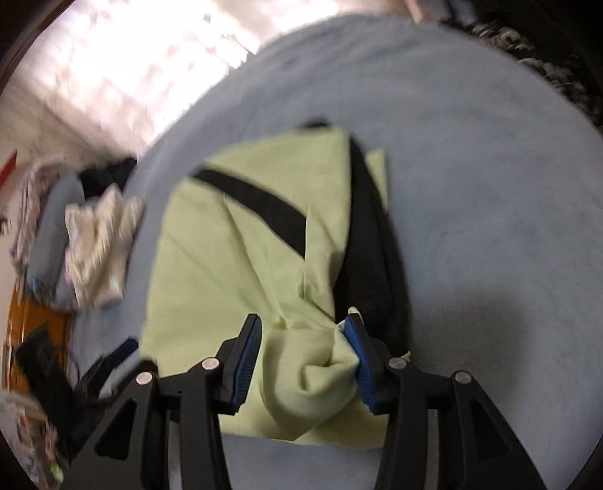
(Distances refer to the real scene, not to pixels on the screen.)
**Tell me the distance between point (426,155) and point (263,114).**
roughly 31.0 centimeters

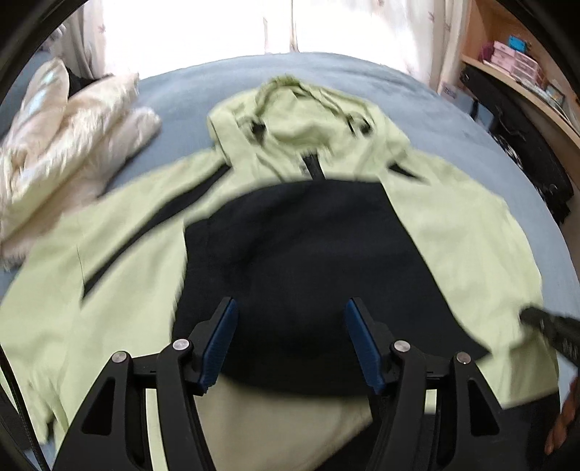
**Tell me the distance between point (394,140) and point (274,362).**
roughly 27.2 centimeters

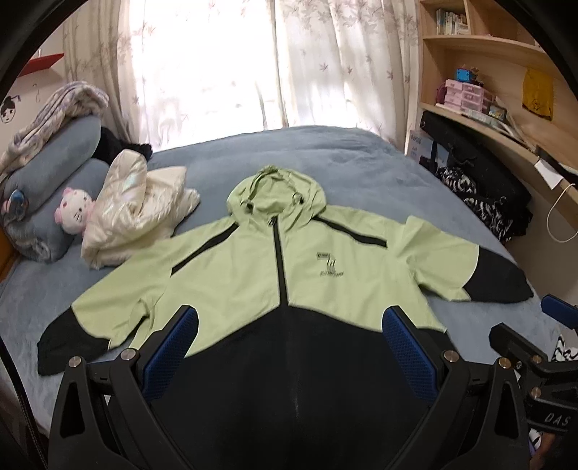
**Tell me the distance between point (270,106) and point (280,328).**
roughly 126.7 centimeters

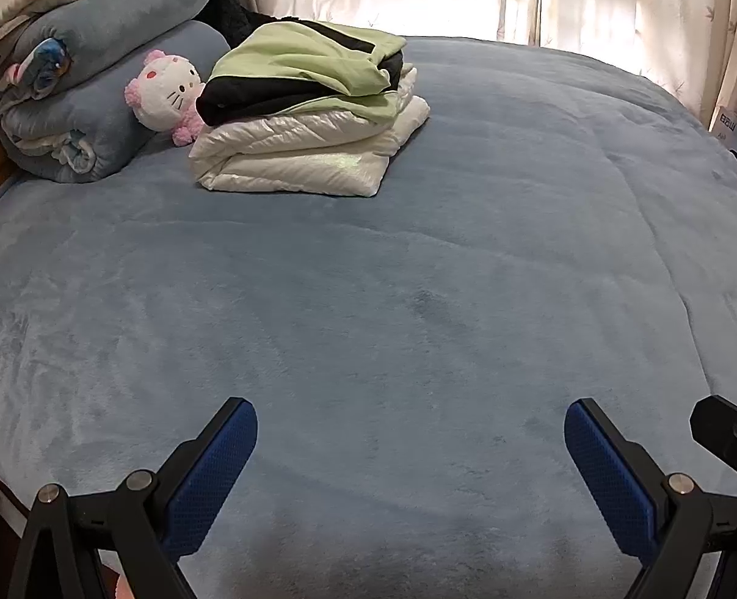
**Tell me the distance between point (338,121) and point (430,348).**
roughly 29.7 centimeters

